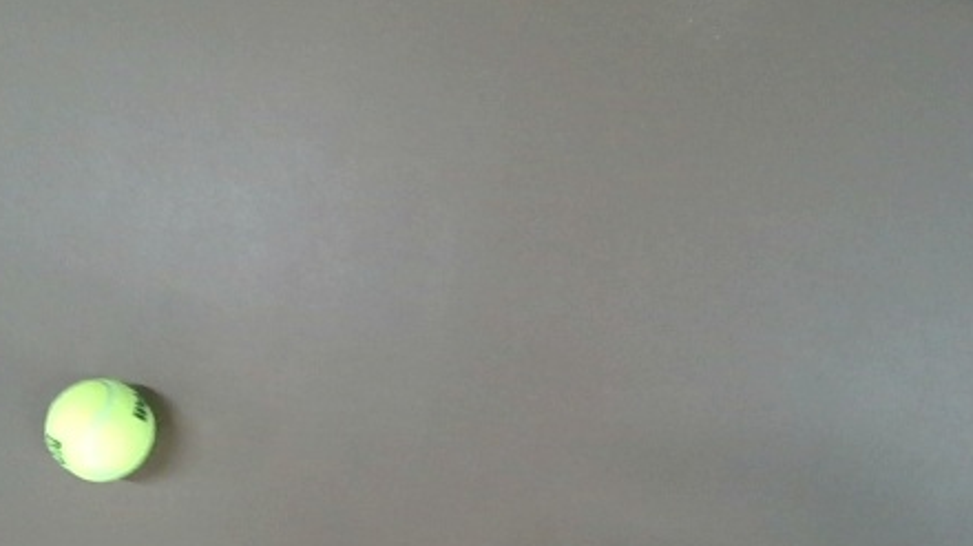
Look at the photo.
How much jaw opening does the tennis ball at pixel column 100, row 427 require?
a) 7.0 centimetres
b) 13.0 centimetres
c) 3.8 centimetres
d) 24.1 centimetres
a
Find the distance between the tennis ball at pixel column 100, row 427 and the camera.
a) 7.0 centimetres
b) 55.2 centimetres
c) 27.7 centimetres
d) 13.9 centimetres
b
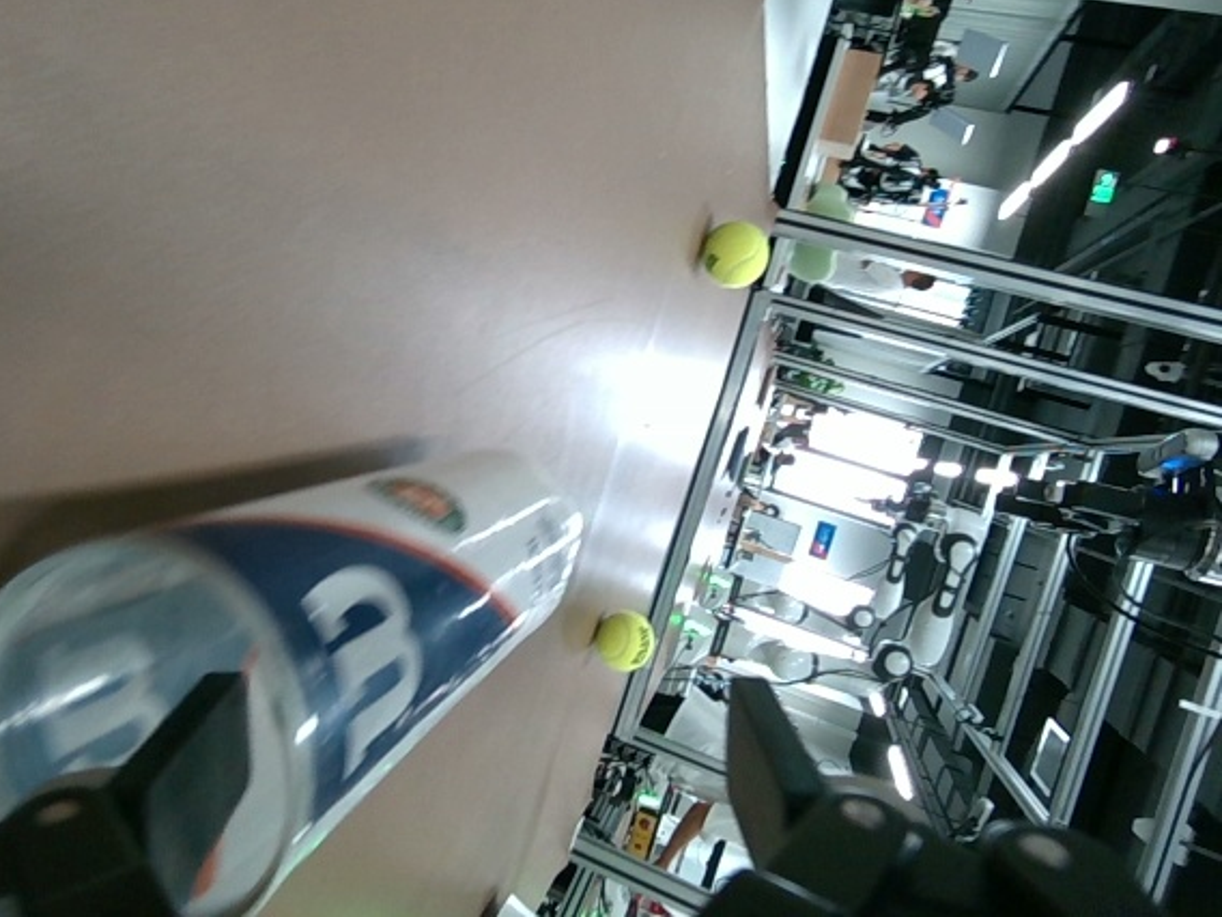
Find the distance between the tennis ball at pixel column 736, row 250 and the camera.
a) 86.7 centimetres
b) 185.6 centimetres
a
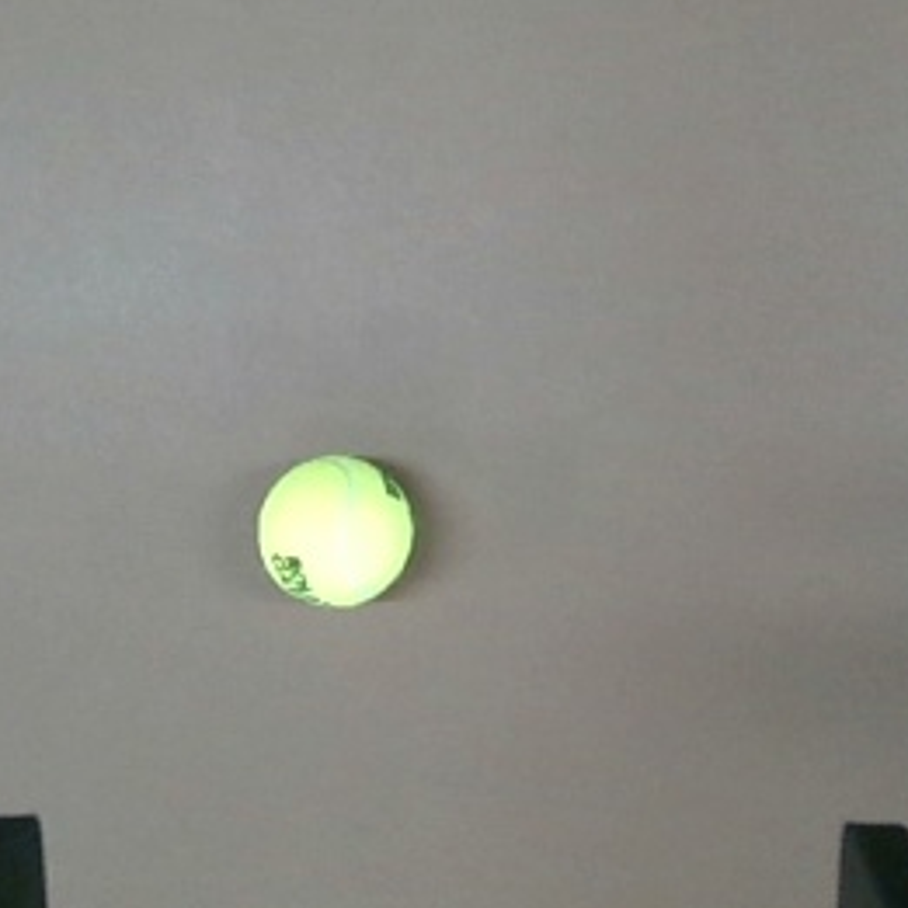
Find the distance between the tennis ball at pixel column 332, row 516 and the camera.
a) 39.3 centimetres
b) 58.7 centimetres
b
